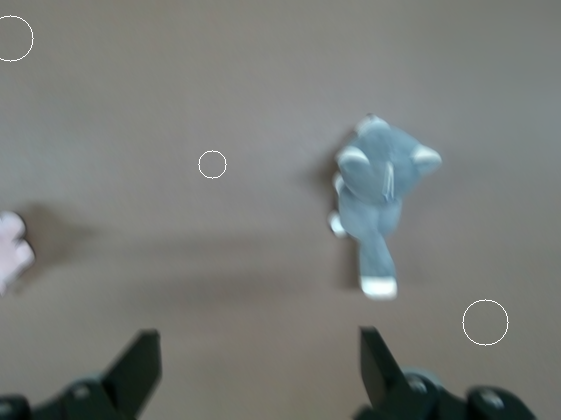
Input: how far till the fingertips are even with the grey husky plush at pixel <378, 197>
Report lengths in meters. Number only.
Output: 0.320
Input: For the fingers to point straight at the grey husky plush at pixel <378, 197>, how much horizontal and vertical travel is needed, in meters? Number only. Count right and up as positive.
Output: [0.150, 0.043]
